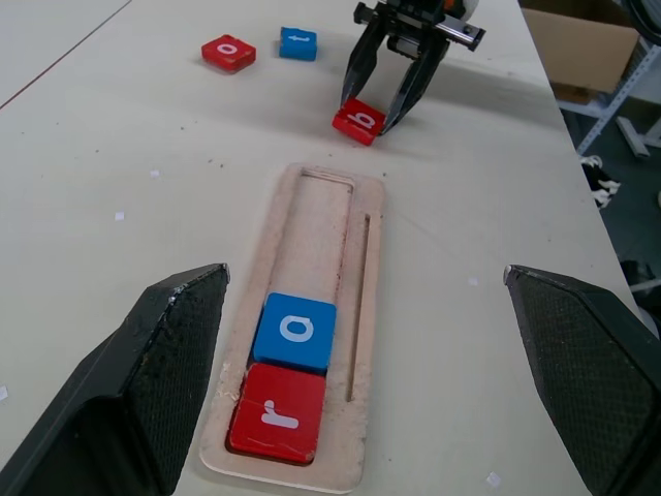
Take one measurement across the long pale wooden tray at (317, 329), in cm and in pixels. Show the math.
Real size ≈ 5.9 cm
Edge pixels: (238, 316), (373, 338)
Apparent size = sqrt((373 - 238)^2 + (338 - 316)^2) = 137 px
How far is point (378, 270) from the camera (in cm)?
20.5
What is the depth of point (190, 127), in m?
0.257
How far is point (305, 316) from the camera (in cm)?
17.4
